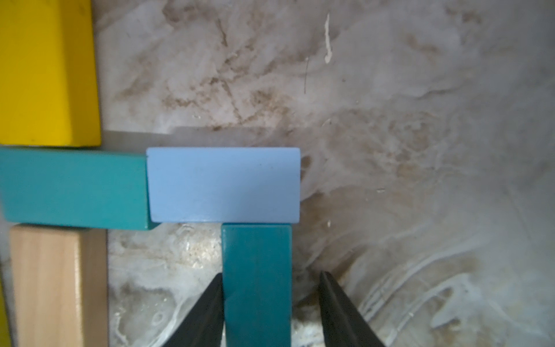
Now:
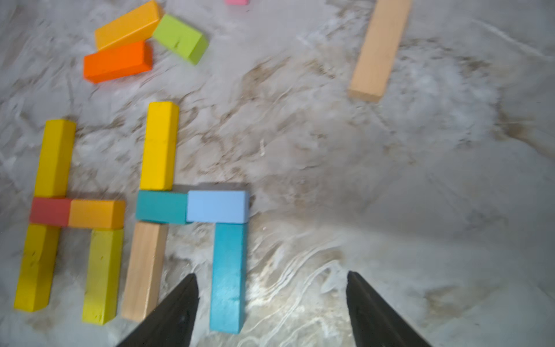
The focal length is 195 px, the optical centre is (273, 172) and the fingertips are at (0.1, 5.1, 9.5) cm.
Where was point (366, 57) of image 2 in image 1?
out of view
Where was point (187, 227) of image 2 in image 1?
[154, 230]
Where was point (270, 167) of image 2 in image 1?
[346, 92]
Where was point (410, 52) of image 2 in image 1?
out of view
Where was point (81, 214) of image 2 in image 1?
out of view
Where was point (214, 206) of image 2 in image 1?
[219, 188]
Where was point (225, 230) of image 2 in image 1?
[247, 238]
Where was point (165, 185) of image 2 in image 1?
[77, 135]
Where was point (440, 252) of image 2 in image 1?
out of view
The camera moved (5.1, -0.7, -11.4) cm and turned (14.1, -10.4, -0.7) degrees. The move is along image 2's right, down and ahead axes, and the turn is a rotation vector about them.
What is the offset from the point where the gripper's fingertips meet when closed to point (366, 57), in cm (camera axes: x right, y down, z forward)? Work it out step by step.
Match in image 1: out of view, so can't triangulate
Estimated depth ≈ 17.8 cm
Right of the camera ≈ 8.6 cm
Down from the camera ≈ -9.8 cm
Offset = (right, down, depth) - fingertips = (8.6, -9.8, 17.8) - (0.1, 5.1, 9.5) = (8.5, -14.9, 8.3) cm
Between the fingers? no
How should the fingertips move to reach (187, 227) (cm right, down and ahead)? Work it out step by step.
Match in image 1: (154, 230)
Lens distortion: small
Corrected for the turn = (154, 230) rotated by (-14.1, 10.4, 0.7) degrees = (188, 278)
Parallax in y = 278 - 227 = 51 px
Pixels from centre = 278 - 172 = 106 px
Depth = (focal length × move down - pixels from centre × move ahead) / parallax = (195 × (-0.7) - 106 × (-11.4)) / 51 = (-136.5 - (-1208.4)) / 51 = 1071.9 / 51 = 21.0 cm
Right of the camera ≈ -9.2 cm
Down from the camera ≈ 5.5 cm
Offset = (right, down, depth) - fingertips = (-9.2, 5.5, 21.0) - (0.1, 5.1, 9.5) = (-9.3, 0.4, 11.5) cm
Between the fingers? no
